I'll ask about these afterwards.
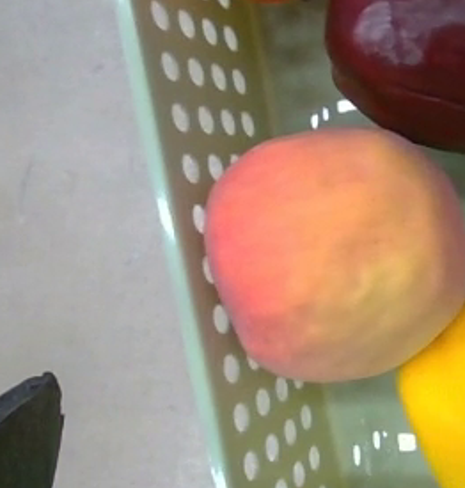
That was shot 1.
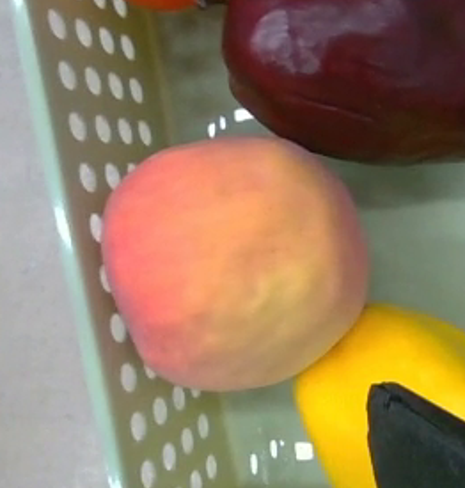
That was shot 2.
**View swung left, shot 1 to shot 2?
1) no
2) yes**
1) no

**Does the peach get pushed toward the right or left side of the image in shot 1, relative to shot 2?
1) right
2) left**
1) right

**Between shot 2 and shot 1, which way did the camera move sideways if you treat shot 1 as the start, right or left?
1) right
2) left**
1) right

